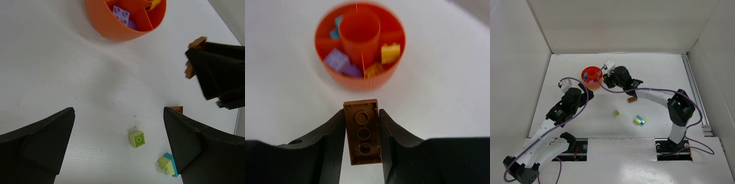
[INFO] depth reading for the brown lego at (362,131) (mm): 147
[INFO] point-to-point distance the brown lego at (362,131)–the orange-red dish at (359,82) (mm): 105
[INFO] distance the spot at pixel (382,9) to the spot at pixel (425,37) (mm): 145
